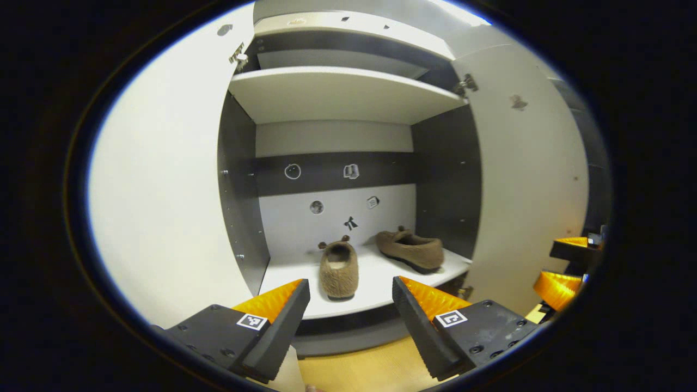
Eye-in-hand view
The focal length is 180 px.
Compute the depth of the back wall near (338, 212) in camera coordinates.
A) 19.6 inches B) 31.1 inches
A)
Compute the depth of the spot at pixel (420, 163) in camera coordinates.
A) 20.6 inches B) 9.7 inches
A)
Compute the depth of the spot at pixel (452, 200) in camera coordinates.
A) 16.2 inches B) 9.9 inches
A)
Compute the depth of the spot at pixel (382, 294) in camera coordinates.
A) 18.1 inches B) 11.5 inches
B)
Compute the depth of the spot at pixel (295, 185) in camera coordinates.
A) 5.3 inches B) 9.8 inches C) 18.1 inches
C)
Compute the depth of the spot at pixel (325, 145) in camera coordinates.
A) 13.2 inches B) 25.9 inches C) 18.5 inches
C)
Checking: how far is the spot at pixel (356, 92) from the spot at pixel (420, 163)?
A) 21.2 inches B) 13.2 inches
B)
